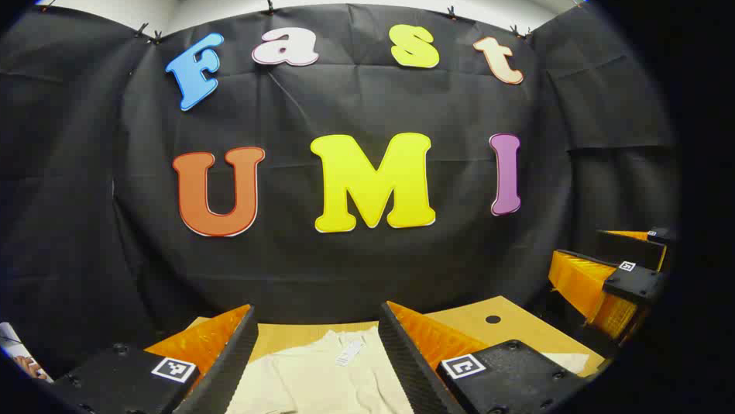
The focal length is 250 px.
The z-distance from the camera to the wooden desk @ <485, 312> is 70.7 centimetres.
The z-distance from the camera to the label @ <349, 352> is 53.9 centimetres.
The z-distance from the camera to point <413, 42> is 70.5 centimetres.
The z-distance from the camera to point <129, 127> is 49.5 centimetres.
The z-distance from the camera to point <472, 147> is 73.7 centimetres.
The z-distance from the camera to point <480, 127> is 74.3 centimetres.
